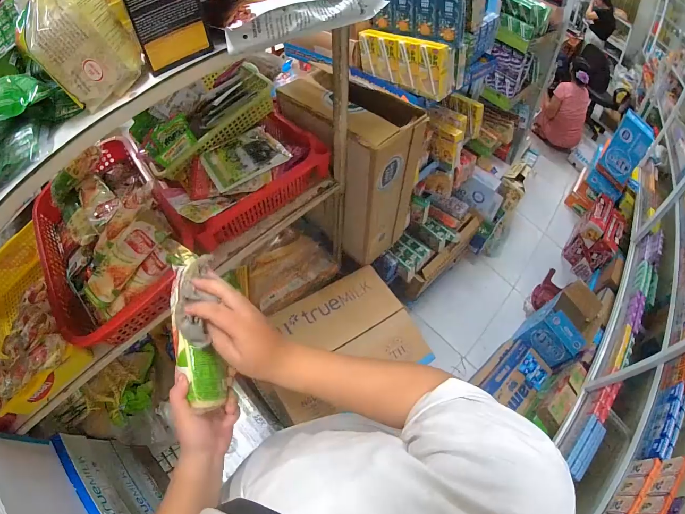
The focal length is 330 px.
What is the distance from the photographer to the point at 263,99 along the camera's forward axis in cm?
61.6

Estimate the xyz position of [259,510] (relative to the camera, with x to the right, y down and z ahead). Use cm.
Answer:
(-6.2, 21.3, 20.6)

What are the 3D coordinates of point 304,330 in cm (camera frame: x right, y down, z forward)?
(-9.6, 18.7, 81.9)

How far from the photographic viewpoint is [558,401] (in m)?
0.936

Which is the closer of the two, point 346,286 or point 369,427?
point 369,427

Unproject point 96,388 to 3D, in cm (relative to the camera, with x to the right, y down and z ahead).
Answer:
(-66.3, 37.0, 65.1)

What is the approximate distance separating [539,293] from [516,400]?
706mm

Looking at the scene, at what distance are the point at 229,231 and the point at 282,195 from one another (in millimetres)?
125

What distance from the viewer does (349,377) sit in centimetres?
36.3

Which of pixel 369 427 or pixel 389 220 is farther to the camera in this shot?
pixel 389 220

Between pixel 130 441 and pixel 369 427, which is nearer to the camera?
pixel 369 427

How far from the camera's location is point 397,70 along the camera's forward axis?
60.7 centimetres

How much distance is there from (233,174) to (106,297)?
12.40 inches

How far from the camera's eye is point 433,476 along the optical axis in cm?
18.8

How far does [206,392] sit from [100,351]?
351mm

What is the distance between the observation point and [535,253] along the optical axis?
1784mm

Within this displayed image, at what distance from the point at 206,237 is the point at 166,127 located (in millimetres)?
293

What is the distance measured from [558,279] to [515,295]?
0.408 m

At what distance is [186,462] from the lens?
29.1 centimetres

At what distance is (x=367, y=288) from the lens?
897mm

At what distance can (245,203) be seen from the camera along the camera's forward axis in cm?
55.9
